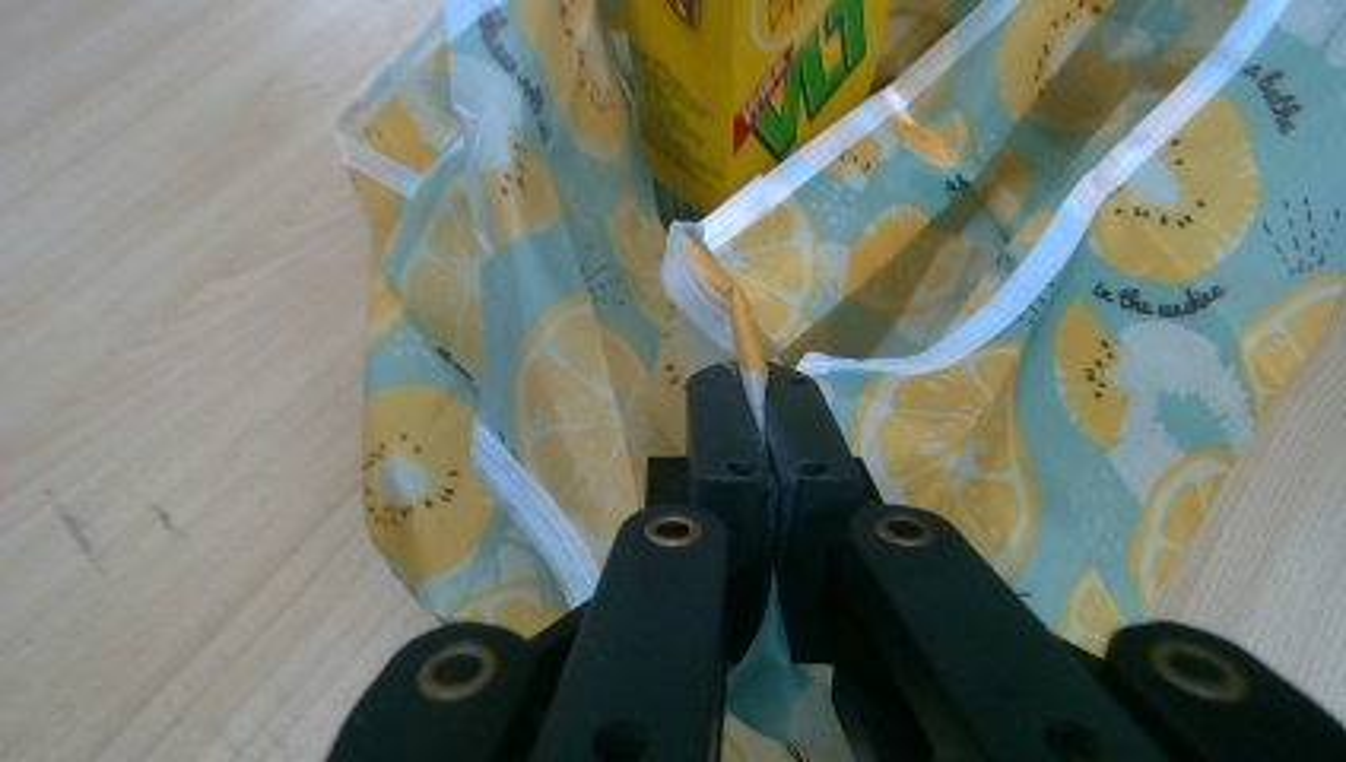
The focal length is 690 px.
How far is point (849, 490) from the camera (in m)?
0.078
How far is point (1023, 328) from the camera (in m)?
0.147
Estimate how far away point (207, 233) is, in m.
0.258
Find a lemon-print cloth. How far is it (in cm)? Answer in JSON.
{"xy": [1036, 258], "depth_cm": 15.0}
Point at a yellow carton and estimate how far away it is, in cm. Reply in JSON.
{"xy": [753, 68], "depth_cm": 16.8}
